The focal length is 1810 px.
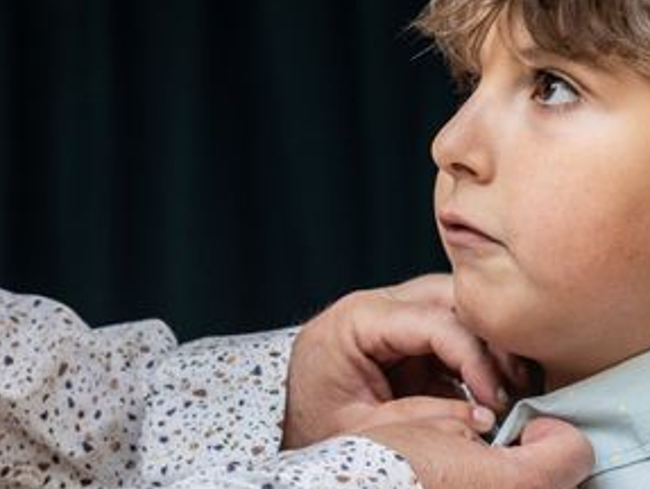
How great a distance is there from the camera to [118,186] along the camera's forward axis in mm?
2535

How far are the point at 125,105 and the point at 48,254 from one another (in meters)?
0.31

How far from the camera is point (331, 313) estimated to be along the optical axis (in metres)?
1.12

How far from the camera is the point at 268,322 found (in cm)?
237

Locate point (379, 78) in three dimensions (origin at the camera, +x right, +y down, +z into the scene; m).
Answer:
(0.06, -0.20, 2.17)

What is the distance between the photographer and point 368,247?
2.23m

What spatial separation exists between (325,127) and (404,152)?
0.43ft

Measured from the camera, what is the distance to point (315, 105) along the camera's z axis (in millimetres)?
2255

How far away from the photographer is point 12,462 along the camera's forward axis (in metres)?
1.08

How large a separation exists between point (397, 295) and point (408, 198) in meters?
1.03

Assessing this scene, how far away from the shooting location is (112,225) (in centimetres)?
254

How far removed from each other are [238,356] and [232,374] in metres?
0.01

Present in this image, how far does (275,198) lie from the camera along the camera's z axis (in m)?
2.35

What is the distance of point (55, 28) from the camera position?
263cm

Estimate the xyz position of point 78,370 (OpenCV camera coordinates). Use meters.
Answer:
(-0.15, 0.08, 1.13)

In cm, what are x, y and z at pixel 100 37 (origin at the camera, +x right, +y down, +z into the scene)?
(-31, -28, 251)

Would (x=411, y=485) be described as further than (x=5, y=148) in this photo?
No

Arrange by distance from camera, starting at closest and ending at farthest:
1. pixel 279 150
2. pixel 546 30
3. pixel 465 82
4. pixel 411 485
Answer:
pixel 411 485 → pixel 546 30 → pixel 465 82 → pixel 279 150

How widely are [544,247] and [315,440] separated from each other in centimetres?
20

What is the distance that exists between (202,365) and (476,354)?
174mm

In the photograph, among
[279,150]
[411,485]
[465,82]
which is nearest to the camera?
[411,485]

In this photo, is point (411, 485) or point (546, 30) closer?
point (411, 485)

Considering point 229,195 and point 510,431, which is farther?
point 229,195
